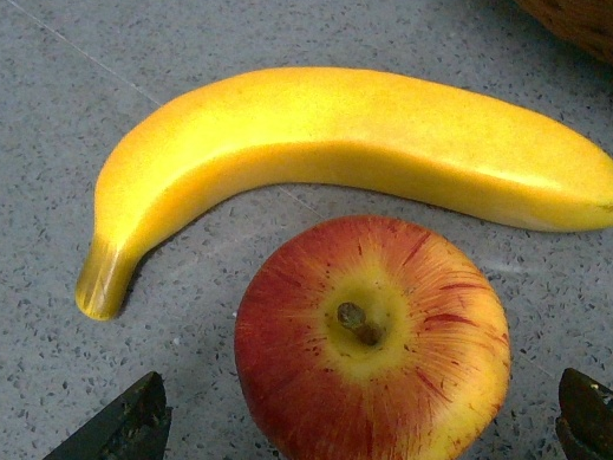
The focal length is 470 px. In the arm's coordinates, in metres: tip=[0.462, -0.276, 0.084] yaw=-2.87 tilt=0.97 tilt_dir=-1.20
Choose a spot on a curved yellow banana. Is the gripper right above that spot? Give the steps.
Curved yellow banana: at (358, 134)
Going straight down, the gripper lands at: (351, 377)
Gap right in the picture ~ 0.003 m
Gap up in the picture ~ 0.083 m
Picture right, in the arm's axes = (cos(yaw), sin(yaw)) = (cos(-2.87), sin(-2.87)) = (-0.963, -0.268)
Picture up, in the arm's axes = (-sin(yaw), cos(yaw)) = (0.268, -0.963)
Move = gap right * picture right + gap up * picture up = 0.003 * (-0.963, -0.268) + 0.083 * (0.268, -0.963) = (0.019, -0.081) m
Goal = tip + move = (0.462, -0.276) + (0.019, -0.081) = (0.481, -0.357) m
Length of the move = sqrt(0.019**2 + (-0.081)**2) = 0.083 m
Lined up (within 0.02 m)? 0.083 >= 0.02, so no
